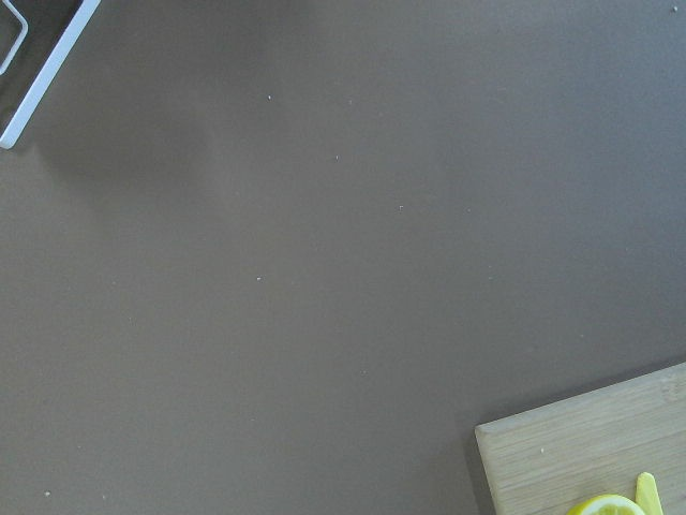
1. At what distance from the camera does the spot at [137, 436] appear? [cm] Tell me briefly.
The z-distance from the camera to the spot at [137, 436] is 35.3 cm.
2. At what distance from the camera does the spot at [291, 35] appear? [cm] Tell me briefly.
The z-distance from the camera to the spot at [291, 35] is 38.0 cm.
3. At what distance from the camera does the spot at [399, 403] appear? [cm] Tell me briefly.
The z-distance from the camera to the spot at [399, 403] is 36.8 cm.
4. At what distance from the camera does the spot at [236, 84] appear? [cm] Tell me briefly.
The z-distance from the camera to the spot at [236, 84] is 37.5 cm.
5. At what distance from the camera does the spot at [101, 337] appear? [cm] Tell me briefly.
The z-distance from the camera to the spot at [101, 337] is 35.6 cm.
